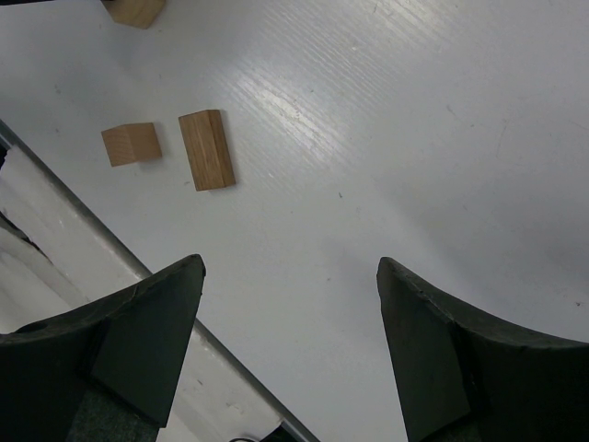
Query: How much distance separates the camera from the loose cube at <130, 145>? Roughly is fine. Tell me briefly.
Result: Close to 11 in.
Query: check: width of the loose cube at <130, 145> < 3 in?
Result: yes
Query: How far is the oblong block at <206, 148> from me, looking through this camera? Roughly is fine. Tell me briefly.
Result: I'd say 11 in.
